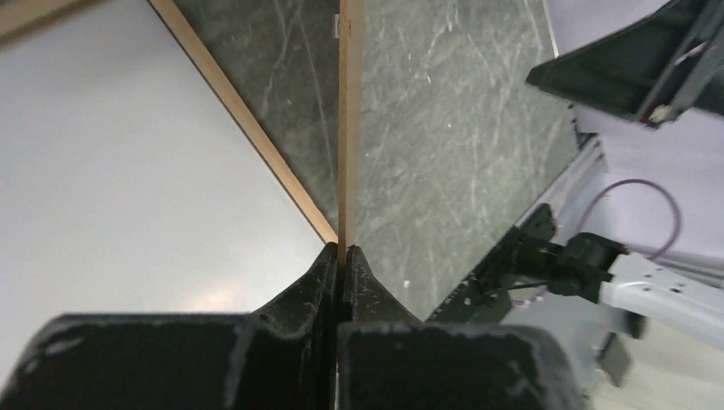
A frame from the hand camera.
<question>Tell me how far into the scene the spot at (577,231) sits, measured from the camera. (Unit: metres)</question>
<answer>The camera is separated from the spot at (577,231) by 0.703 m.</answer>
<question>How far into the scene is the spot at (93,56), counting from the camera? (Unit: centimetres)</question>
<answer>From the lens, the spot at (93,56) is about 28.4 cm away.</answer>
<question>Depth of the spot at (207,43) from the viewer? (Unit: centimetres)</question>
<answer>The camera sees the spot at (207,43) at a depth of 32.6 cm.</answer>
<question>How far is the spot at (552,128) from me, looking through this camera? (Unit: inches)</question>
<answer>Looking through the camera, the spot at (552,128) is about 24.3 in away.</answer>
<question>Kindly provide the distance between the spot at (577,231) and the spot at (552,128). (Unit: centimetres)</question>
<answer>Measured in 3D, the distance from the spot at (577,231) to the spot at (552,128) is 21.8 cm.</answer>
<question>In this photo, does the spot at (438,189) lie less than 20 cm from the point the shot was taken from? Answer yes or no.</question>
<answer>No</answer>
